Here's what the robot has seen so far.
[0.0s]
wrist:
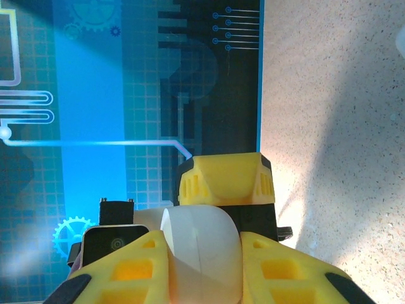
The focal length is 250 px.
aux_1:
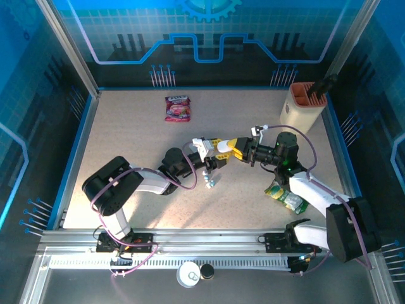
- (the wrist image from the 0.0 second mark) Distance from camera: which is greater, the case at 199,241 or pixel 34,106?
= pixel 34,106
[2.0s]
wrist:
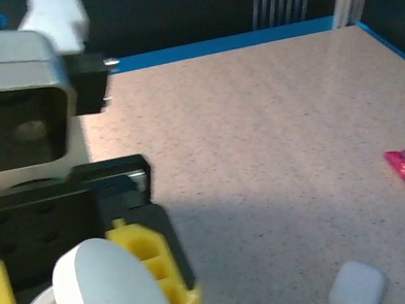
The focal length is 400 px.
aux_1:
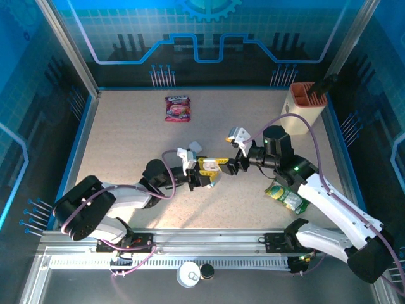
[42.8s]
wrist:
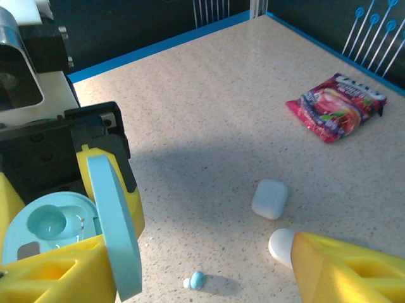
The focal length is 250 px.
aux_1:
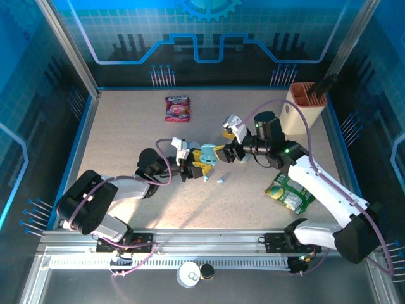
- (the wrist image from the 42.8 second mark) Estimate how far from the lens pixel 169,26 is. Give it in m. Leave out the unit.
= 0.697
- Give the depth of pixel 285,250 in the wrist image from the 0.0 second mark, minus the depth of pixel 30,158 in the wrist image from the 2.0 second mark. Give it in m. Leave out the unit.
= -0.065
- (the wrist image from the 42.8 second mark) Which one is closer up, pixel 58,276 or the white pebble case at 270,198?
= pixel 58,276
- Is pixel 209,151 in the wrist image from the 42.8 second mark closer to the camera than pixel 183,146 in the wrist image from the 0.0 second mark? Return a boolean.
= true
